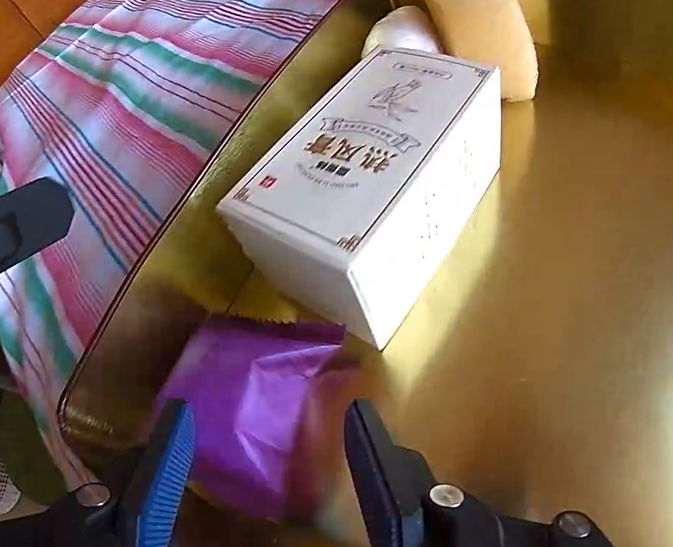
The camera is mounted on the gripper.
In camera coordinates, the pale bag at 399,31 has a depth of 181 millimeters.
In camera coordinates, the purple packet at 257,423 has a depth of 122 millimeters.
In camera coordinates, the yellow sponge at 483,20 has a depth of 159 millimeters.
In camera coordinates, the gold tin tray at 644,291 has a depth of 134 millimeters.
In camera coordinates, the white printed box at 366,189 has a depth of 118 millimeters.
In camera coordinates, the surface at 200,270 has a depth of 151 millimeters.
